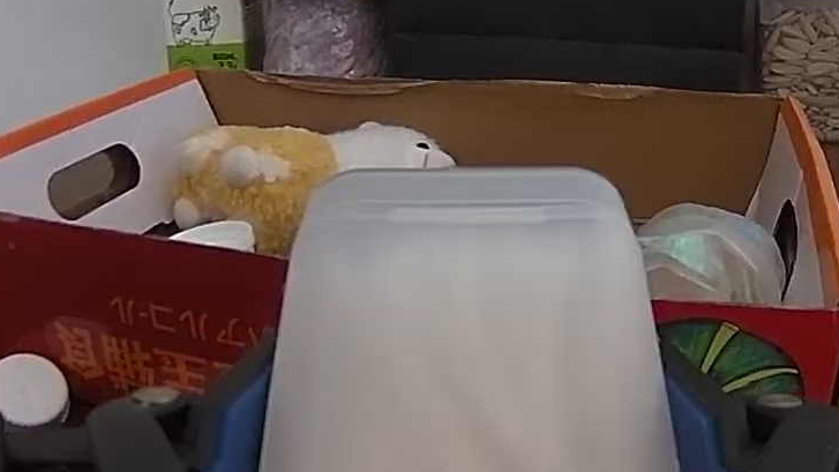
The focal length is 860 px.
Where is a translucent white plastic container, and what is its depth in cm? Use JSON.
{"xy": [470, 428], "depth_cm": 9.5}
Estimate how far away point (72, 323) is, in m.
0.256
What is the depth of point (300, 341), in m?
0.104
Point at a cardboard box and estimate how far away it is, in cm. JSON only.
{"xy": [130, 308], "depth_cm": 24.5}
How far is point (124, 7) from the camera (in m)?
0.839
